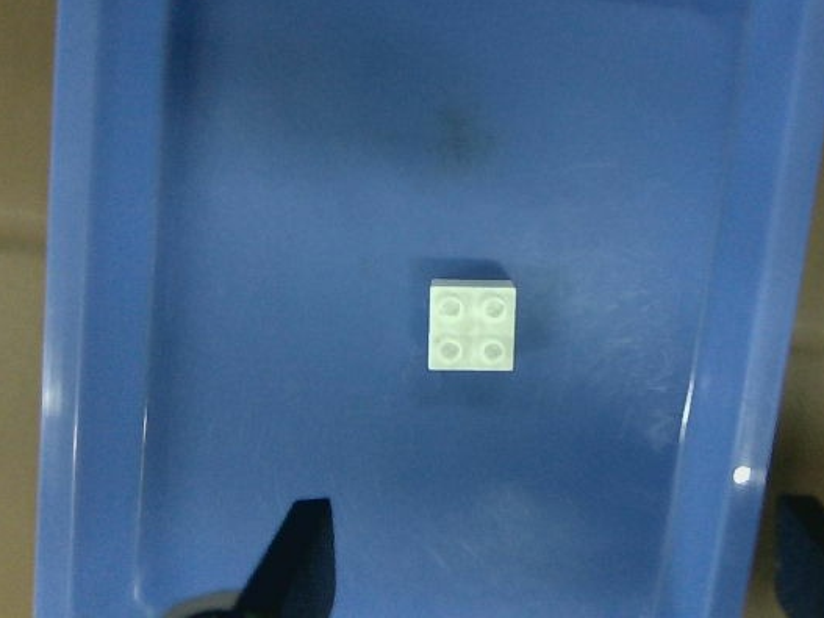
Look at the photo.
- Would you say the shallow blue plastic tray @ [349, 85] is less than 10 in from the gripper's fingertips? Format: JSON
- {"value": true}
